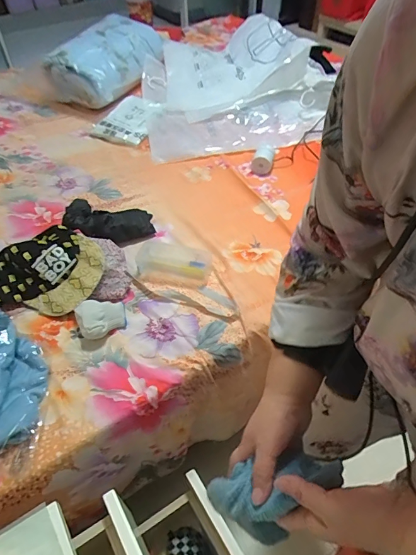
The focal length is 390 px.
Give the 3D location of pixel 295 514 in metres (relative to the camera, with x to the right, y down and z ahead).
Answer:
(0.084, 0.225, 0.370)

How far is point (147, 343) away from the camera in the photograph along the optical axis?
782mm

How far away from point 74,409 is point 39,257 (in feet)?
1.09

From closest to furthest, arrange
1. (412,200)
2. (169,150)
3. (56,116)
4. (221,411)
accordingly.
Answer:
(412,200), (221,411), (169,150), (56,116)

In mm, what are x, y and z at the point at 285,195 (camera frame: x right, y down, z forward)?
(223, -236, 1126)

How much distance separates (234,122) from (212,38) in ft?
3.47

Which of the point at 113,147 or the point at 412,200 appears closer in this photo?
the point at 412,200

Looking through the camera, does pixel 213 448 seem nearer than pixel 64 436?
No

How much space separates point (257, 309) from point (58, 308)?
42.6cm

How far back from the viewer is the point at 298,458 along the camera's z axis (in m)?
0.42

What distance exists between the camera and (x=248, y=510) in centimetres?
38.5

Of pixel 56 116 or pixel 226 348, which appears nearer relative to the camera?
pixel 226 348

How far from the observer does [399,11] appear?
0.20 metres

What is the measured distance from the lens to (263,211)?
107.2 cm

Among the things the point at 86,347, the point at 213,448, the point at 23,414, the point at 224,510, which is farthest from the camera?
the point at 213,448

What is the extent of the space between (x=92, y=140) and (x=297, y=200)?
77.1cm

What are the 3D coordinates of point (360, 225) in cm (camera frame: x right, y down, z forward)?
(12.5, -4.2, 31.8)

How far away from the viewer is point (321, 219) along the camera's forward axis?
1.249ft

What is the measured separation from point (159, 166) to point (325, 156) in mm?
987

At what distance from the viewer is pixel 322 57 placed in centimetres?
167.0

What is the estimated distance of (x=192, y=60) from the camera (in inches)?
67.31

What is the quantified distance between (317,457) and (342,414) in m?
0.10

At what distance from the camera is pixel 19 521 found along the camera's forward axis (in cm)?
61.2
